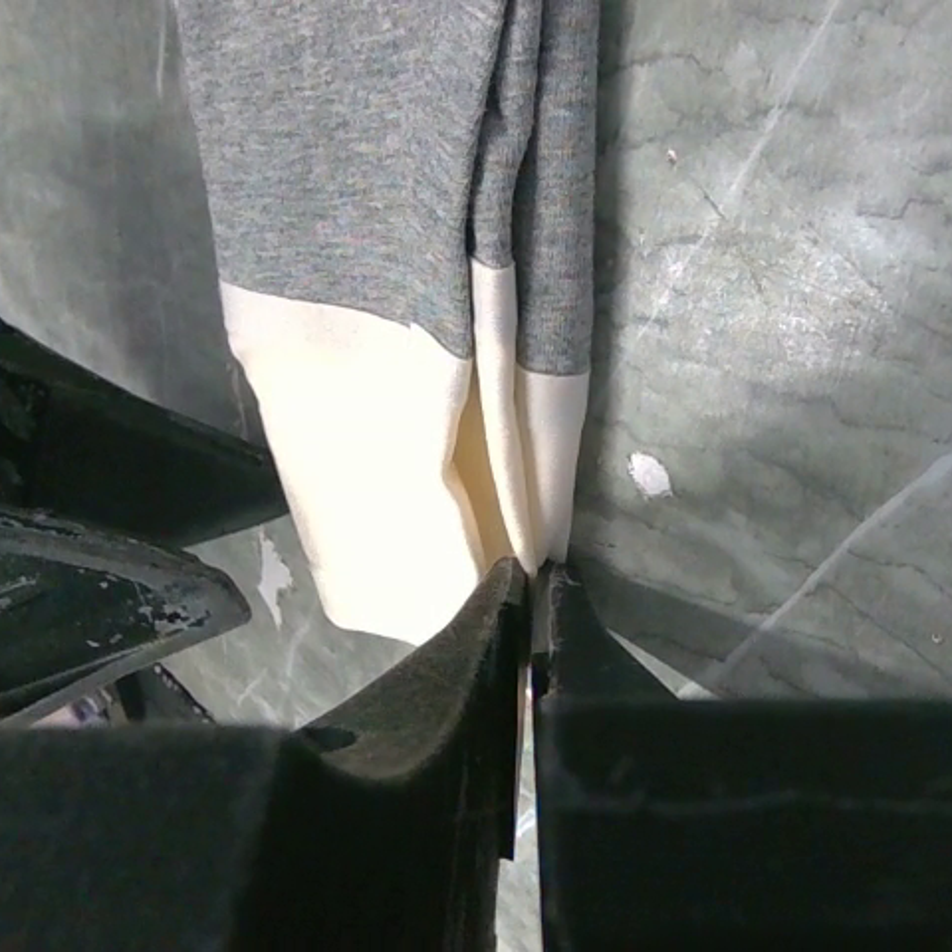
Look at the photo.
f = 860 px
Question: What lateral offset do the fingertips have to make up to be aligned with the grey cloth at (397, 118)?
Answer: left by 18 millimeters

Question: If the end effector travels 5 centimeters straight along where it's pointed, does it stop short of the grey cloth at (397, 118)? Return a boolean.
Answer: false

